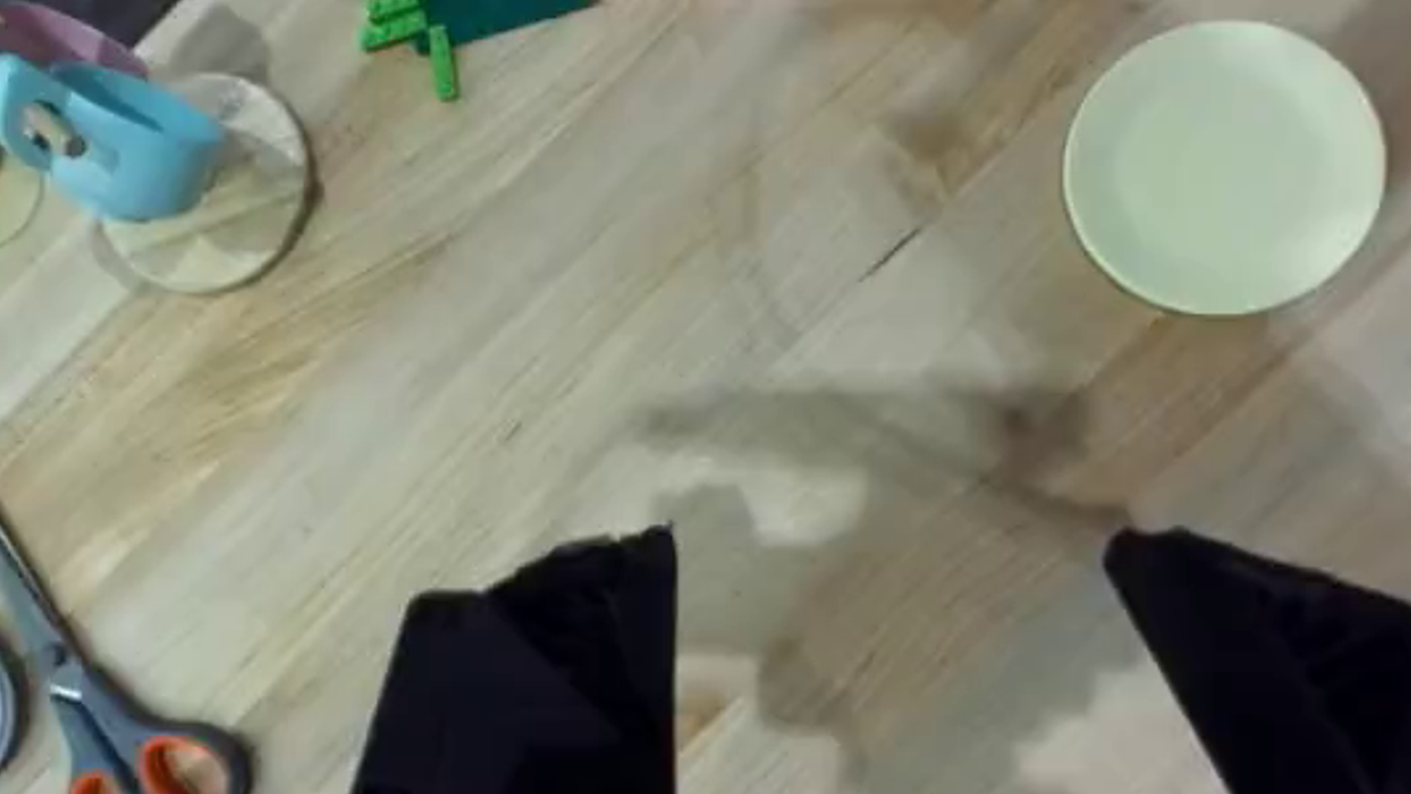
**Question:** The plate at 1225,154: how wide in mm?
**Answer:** Somewhere near 115mm.

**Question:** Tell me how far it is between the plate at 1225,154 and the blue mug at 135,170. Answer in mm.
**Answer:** 398mm

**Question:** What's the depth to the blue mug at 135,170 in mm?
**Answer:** Around 325mm.

